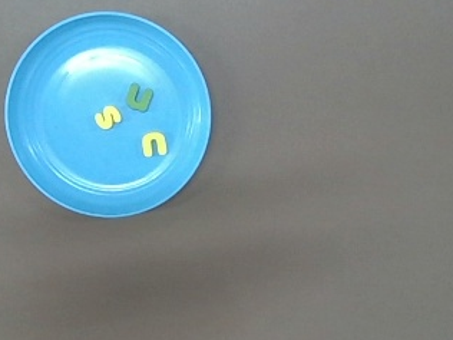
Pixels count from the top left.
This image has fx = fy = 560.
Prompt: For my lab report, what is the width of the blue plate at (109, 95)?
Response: ~19.5 cm.

